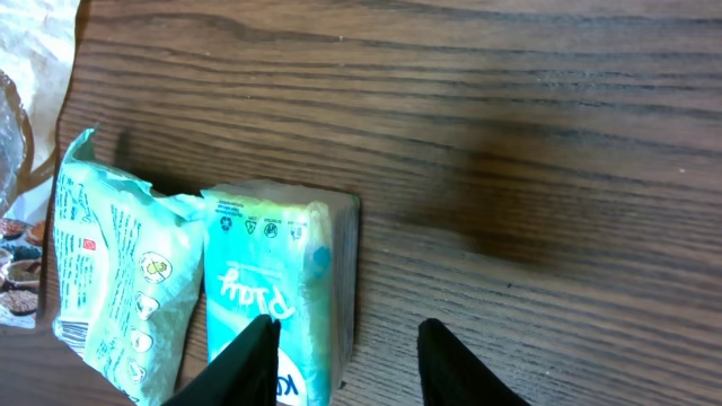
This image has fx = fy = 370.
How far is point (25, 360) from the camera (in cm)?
24.1
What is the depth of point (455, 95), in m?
0.115
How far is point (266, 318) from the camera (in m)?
0.089
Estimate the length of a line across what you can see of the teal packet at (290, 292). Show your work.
True size ≈ 5.2 cm
Edges: (205, 290), (353, 295)
Size in the image = sqrt((353 - 205)^2 + (295 - 290)^2) = 148 px
